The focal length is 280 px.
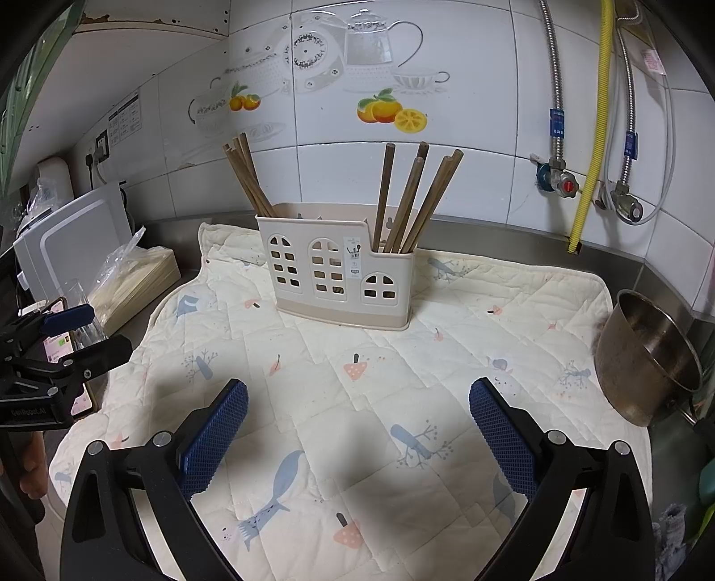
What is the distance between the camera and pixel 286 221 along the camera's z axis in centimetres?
29.8

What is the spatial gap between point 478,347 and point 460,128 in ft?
0.981

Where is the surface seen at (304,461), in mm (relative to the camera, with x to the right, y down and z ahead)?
(-45, 138, 208)

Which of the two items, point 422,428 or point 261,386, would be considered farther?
point 261,386

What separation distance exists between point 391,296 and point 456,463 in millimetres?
198

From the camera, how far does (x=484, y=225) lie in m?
0.361

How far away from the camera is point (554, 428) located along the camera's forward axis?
207 mm

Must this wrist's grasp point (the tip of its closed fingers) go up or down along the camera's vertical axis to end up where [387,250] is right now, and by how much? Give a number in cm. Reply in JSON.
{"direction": "up", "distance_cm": 9.4}

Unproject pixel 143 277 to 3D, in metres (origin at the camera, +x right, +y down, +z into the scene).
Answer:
(-0.417, -0.052, 0.417)

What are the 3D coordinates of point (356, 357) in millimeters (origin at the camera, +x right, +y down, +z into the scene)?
(-1, 61, 312)

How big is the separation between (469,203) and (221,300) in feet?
1.367

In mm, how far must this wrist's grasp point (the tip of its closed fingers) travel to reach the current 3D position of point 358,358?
183

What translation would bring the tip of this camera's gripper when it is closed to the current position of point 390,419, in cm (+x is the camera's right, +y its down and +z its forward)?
(3.1, 7.4, 11.4)

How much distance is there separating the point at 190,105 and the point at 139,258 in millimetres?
325

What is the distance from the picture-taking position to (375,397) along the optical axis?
26.6 cm

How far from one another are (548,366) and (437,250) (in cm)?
22.9

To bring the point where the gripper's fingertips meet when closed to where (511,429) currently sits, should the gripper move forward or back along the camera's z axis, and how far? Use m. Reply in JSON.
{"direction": "back", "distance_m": 0.061}

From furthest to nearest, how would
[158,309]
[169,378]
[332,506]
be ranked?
[158,309], [169,378], [332,506]

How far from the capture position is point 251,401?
26.2 cm

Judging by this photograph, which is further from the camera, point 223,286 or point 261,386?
point 223,286

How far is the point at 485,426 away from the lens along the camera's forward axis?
8.7 centimetres

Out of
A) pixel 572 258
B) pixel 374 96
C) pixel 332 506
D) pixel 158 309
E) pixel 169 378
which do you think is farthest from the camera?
pixel 158 309

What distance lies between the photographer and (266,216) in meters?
0.310

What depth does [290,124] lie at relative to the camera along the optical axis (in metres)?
0.356

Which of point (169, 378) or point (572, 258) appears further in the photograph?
point (572, 258)

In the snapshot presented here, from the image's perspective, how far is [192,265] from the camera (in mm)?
533

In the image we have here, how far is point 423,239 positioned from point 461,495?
0.335 meters
